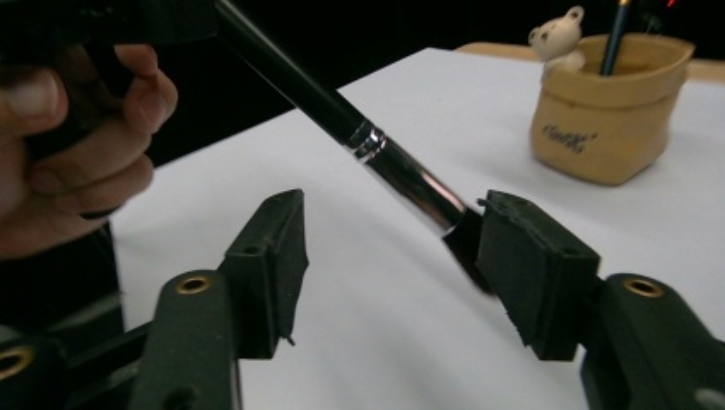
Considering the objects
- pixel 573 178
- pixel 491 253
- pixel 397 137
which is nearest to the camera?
pixel 491 253

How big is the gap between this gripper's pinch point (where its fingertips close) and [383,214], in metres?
0.17

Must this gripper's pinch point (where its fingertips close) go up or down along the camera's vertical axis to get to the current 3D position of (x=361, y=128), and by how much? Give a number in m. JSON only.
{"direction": "up", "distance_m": 0.030}

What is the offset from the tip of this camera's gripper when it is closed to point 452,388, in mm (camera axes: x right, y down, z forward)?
(33, 78, 57)

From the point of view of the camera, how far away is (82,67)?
0.537ft

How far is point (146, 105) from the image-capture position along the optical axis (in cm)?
14.6

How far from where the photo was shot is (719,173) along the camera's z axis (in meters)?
0.24

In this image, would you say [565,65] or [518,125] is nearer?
[565,65]

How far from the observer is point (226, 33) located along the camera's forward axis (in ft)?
0.36

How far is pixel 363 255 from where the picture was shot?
0.25 metres

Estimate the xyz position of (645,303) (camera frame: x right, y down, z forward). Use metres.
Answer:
(0.048, 0.017, 0.063)

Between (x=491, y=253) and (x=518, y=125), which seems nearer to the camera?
(x=491, y=253)

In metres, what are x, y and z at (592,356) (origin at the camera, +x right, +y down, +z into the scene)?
(0.044, 0.029, 0.070)

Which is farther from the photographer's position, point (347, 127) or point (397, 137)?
point (397, 137)

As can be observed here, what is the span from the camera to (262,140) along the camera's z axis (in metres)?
0.44

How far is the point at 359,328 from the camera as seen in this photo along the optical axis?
20.6 centimetres

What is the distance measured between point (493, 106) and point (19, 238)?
38.3cm

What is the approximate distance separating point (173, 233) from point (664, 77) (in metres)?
0.37

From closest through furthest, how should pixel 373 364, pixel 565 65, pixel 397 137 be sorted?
1. pixel 373 364
2. pixel 565 65
3. pixel 397 137

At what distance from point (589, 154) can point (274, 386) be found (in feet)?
0.78

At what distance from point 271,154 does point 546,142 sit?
271 mm

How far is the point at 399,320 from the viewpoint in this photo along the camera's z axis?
20.5 centimetres

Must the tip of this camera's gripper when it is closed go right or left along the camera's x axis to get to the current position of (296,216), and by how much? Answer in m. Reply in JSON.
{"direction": "left", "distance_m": 0.025}

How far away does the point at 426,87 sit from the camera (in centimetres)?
46.2

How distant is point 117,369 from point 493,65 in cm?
50.8

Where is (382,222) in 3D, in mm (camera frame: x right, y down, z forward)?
(15, 14, 274)

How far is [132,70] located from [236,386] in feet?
0.48
